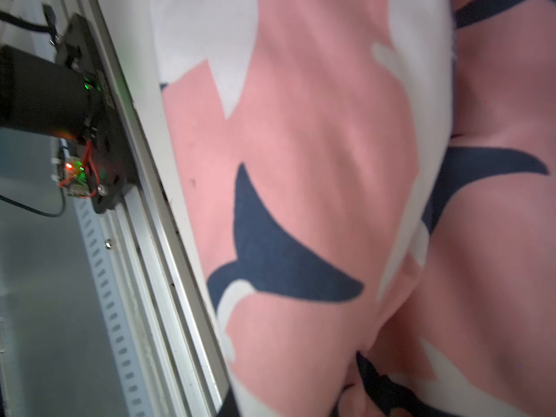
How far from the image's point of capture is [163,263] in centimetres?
19.4

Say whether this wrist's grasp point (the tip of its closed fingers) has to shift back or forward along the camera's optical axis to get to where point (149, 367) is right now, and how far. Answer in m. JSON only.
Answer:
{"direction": "forward", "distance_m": 0.108}

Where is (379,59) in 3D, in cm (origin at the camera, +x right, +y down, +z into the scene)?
(2.3, -3.2, 5.5)

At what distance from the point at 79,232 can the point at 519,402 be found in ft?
1.16

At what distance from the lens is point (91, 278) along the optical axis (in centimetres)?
24.4

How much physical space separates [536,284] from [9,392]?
69.1 cm

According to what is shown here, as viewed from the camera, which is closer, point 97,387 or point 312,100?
point 312,100

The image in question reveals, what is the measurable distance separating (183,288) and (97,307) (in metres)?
0.14

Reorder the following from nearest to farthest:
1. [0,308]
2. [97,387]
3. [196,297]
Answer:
[196,297] → [97,387] → [0,308]

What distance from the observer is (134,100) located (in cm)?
20.2

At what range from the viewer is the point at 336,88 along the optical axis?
0.05 metres

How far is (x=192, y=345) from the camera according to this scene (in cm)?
18.3

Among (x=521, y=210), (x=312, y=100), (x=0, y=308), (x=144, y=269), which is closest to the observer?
(x=312, y=100)

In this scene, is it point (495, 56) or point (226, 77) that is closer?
point (226, 77)

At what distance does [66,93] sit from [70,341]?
0.27 meters

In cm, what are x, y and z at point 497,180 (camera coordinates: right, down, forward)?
(7.7, -0.9, 8.7)

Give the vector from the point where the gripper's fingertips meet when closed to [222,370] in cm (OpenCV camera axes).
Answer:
(-3.6, 6.0, 7.4)

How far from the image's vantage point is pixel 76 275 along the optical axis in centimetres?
26.0

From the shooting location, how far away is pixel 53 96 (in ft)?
0.62

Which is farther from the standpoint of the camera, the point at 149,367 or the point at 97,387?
the point at 97,387

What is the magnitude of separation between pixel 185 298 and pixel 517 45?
0.22 m

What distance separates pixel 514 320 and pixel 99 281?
313mm

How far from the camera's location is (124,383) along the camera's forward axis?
0.22 metres

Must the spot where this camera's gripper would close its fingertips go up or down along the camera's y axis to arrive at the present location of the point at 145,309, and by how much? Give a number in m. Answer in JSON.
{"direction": "down", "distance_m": 0.035}

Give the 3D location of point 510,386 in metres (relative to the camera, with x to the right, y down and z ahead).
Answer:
(0.086, 0.061, 0.091)

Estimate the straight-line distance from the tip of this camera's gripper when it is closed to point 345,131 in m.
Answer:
0.08

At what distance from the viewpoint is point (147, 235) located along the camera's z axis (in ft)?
0.65
